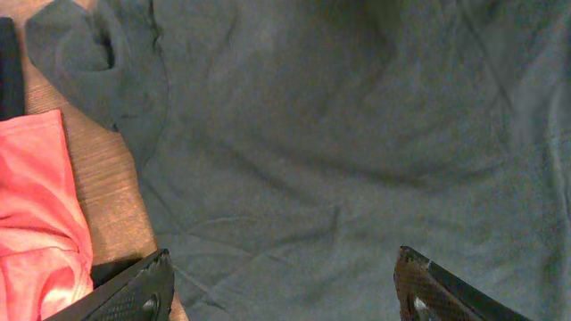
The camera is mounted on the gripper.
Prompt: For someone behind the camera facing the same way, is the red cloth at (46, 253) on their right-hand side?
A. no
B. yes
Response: A

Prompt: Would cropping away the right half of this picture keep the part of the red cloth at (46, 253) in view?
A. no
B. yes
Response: B

